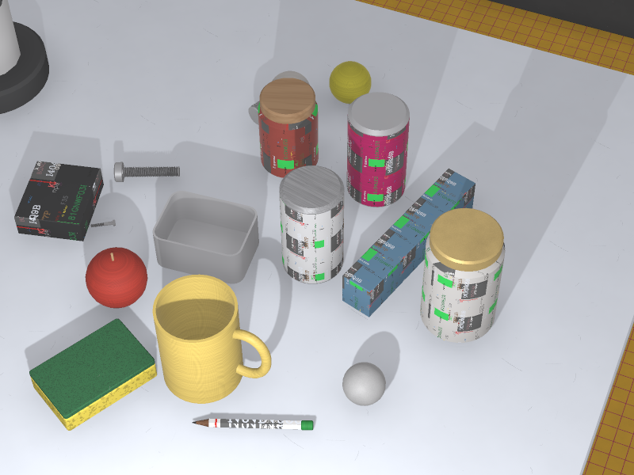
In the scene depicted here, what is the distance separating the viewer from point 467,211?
4.252 feet

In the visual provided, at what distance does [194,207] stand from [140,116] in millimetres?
185

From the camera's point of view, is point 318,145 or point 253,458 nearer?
point 253,458

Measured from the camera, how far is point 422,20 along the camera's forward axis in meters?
1.679

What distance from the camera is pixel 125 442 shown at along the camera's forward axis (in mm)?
1285

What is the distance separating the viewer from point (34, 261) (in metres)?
1.431

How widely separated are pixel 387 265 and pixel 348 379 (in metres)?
0.142

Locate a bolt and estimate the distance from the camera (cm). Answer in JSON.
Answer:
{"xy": [143, 172], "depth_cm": 149.5}

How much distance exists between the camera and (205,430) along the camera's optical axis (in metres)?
1.293

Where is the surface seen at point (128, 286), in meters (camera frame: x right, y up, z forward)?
(-0.193, -0.051, 1.352)

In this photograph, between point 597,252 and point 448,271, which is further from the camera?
point 597,252

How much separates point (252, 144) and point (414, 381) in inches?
14.76

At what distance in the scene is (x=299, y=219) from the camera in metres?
1.326

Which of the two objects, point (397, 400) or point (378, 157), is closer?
point (397, 400)

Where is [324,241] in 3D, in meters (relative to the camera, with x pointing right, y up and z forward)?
(0.008, -0.004, 1.352)

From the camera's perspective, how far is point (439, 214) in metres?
1.412

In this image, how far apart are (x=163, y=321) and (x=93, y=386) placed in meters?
0.093

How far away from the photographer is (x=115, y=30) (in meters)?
1.671
